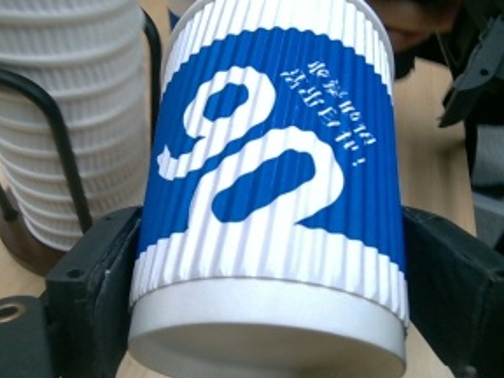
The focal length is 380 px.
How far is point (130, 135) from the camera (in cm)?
18.7
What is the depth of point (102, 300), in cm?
6.9
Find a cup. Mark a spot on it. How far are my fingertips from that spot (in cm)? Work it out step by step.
Where the fingertips would meet: pixel (260, 235), depth ≈ 11.4 cm
Cup: pixel (270, 298), depth ≈ 5.4 cm
Ahead = object depth − fingertip depth = 5.4 − 11.4 = -6.0 cm
Right of the fingertips ≈ -0.4 cm
Down from the fingertips ≈ 0.5 cm
Straight-line distance = √(ahead² + right² + down²) = √((-6.0)² + (-0.4)² + 0.5²) = 6.0 cm
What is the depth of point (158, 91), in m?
0.204
